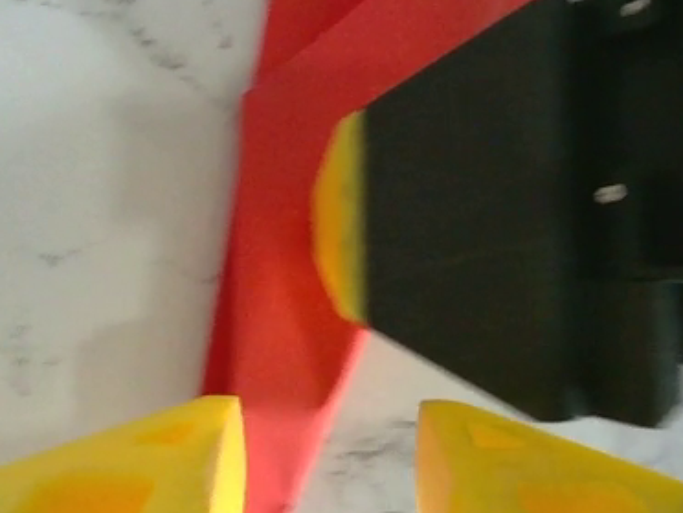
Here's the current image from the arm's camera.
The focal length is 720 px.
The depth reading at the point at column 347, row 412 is 0.167 metres.
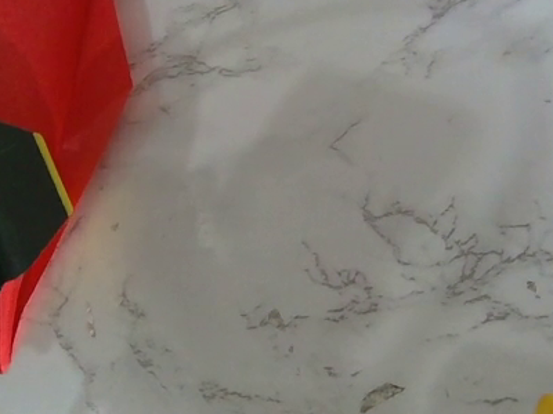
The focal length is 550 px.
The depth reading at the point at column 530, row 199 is 0.164 metres.
